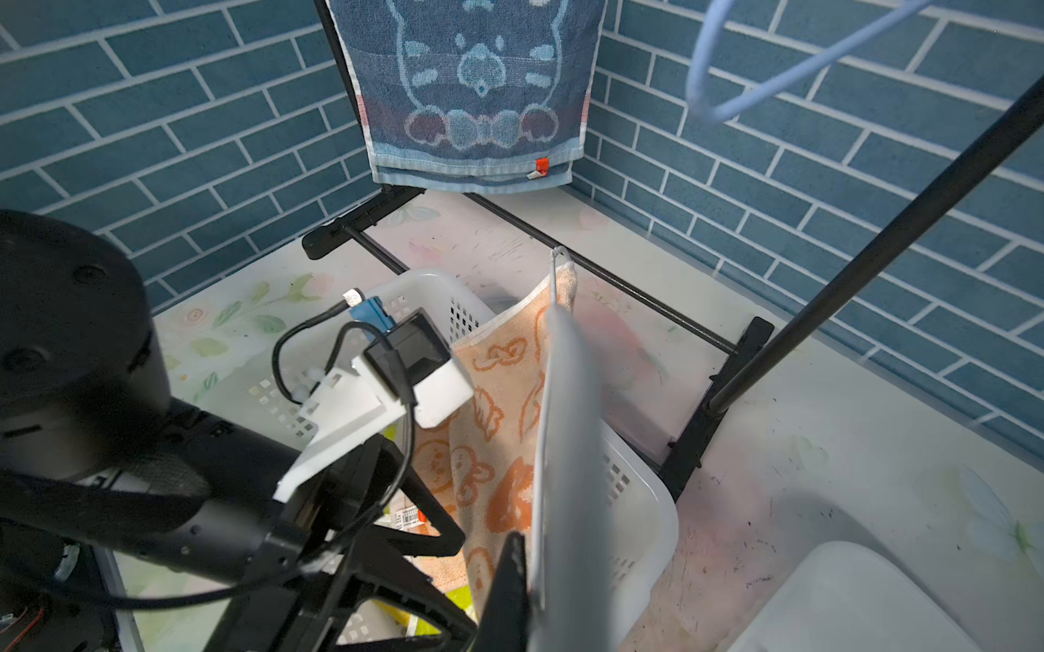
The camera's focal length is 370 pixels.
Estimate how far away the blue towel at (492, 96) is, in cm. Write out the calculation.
Real size ≈ 23.1 cm
Edges: (356, 96), (589, 96)
Apparent size = 589 - 356 = 233 px
Distance from the camera = focal length * real size / apparent size = 370 * 23.1 / 233 = 36.7 cm
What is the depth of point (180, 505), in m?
0.132
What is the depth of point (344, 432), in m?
0.155
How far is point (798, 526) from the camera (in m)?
0.363
